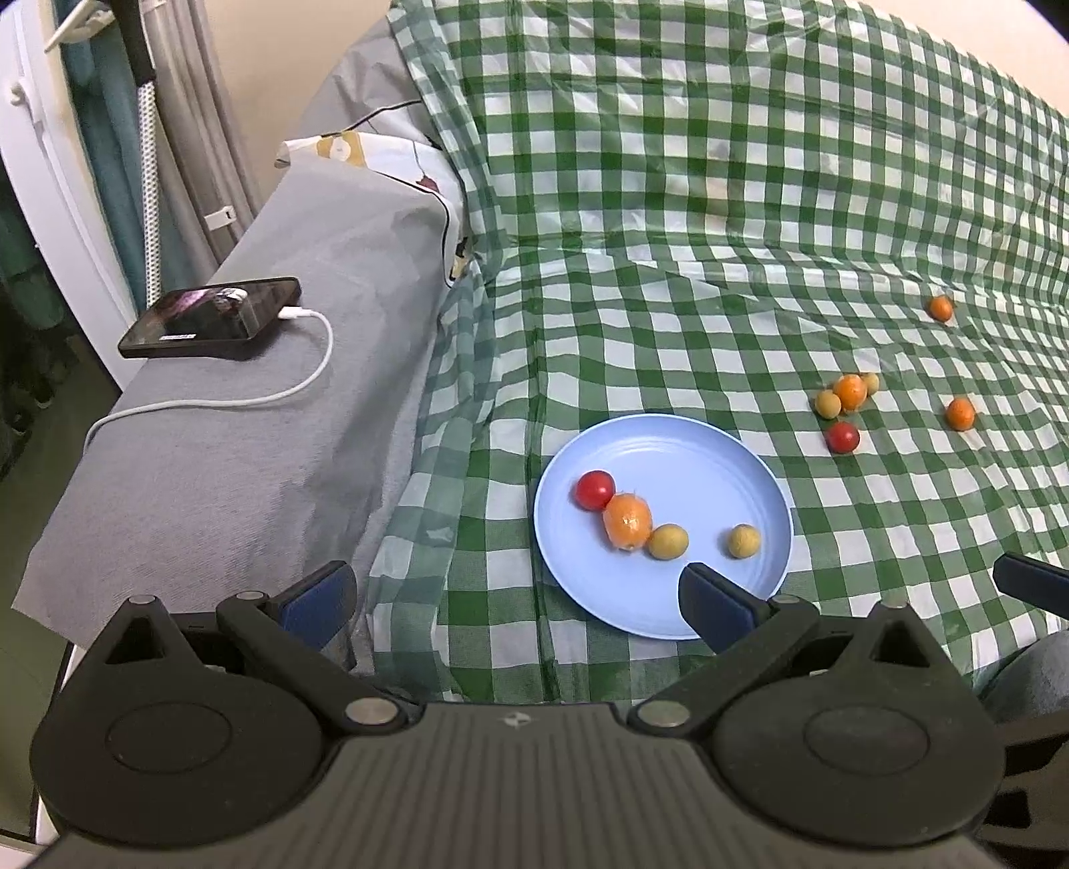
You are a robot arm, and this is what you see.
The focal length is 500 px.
Comparing the light blue plate and the green-checked cloth, the more distant object is the green-checked cloth.
The real-world distance between the light blue plate at 699,480 and the red tomato at 595,486 is approximately 4 inches.
The distance from the orange fruit at 629,520 to the green-checked cloth at 721,206 is 20 inches.
From the viewpoint of this photo, the red tomato at 595,486 is 14 inches away.
